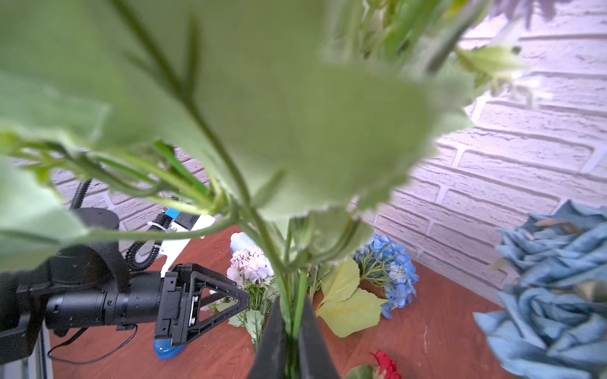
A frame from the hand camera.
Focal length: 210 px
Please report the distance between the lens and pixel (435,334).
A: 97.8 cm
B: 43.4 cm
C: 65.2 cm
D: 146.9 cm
B
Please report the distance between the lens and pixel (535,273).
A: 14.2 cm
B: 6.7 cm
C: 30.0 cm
A
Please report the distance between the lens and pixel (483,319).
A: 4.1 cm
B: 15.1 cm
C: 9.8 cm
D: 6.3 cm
B
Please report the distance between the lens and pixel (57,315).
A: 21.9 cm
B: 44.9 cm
A
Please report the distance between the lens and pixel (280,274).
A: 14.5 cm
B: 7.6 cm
B
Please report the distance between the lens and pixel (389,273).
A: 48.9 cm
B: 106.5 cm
A
